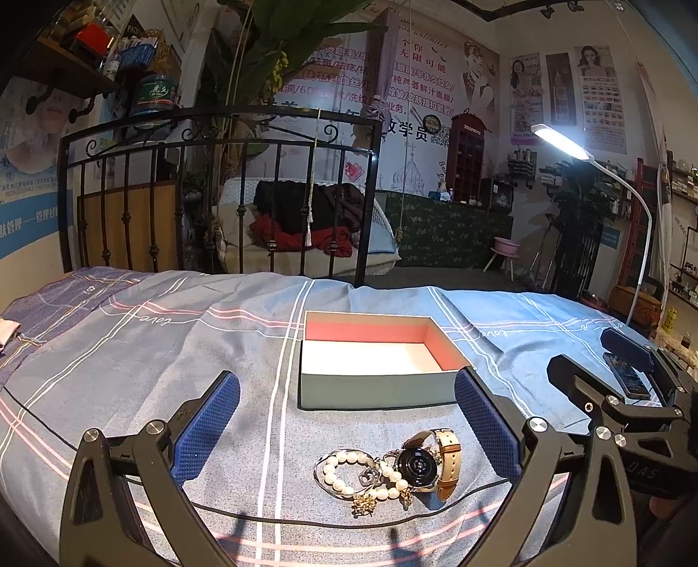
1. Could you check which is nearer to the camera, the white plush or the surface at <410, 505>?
I can't spot any white plush.
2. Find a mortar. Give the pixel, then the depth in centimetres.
There isn't a mortar in this view.
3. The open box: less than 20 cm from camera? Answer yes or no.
no
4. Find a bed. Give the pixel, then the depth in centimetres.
<130, 349>, 29 cm
